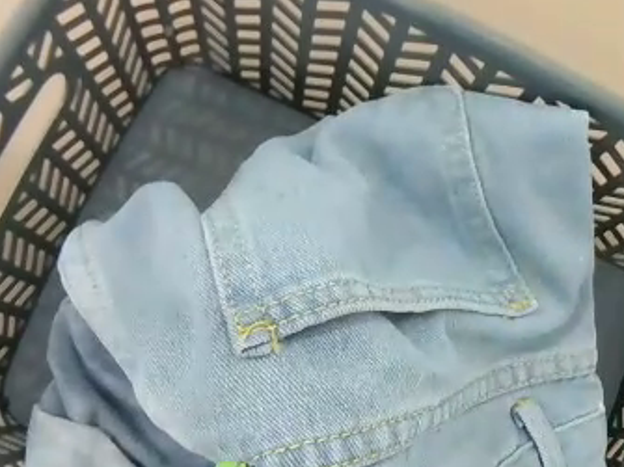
[request] Distance of point [405, 17] from the lens, in meters?
[reply] 0.214 metres
[request] Distance of point [248, 66] from the lens, in meters?
[reply] 0.297 metres
[request] Distance of point [511, 226] from the lens, in meters?
[reply] 0.215 metres
[request] Distance of point [196, 404] from the lens, in meters?
[reply] 0.196 metres
